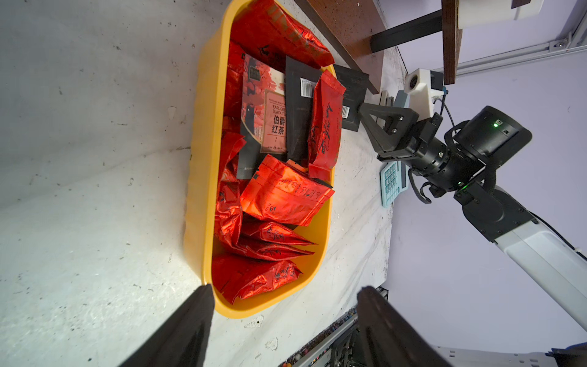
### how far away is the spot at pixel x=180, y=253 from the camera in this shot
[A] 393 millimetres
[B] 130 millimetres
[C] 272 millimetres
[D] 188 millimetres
[D]

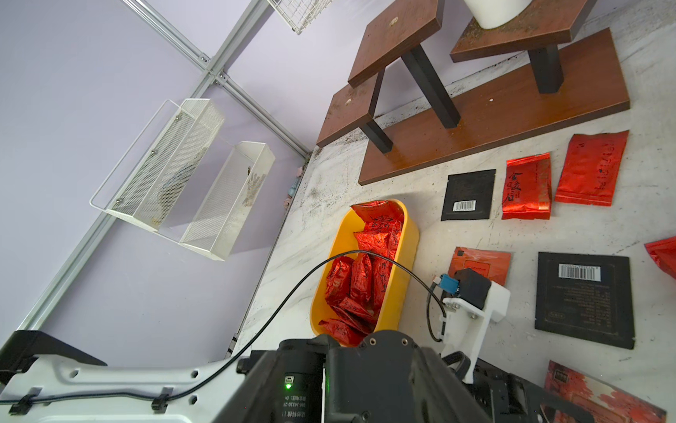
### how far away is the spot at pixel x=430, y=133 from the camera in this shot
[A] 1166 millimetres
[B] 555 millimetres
[B]

